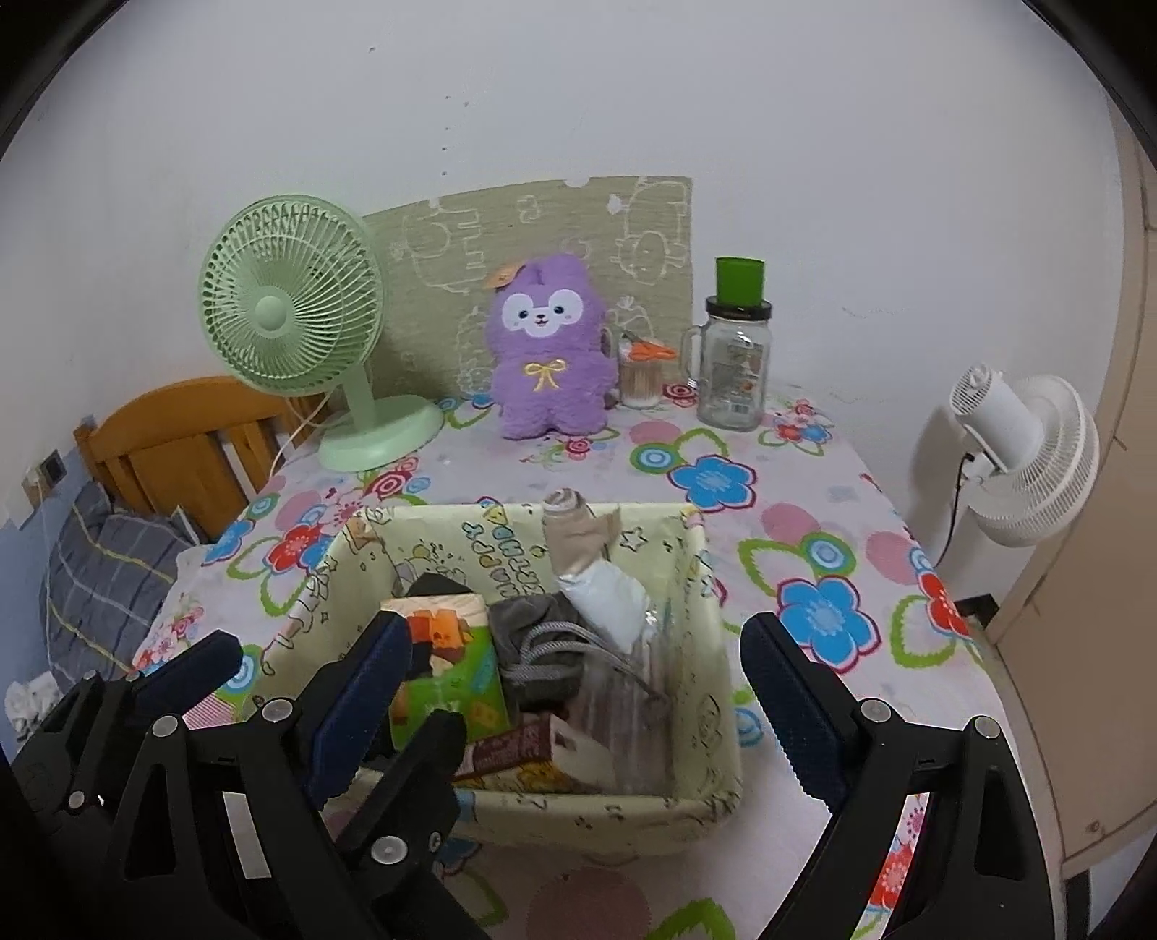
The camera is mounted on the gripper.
- What's the actual width across the purple plush toy (centimeters)? A rough figure will do. Spell it out.
- Twelve centimetres.
- Could you estimate how far the box located at (488, 547) is from the camera (centimeters)? A rough figure will do. Spell it out.
- Twenty-four centimetres.
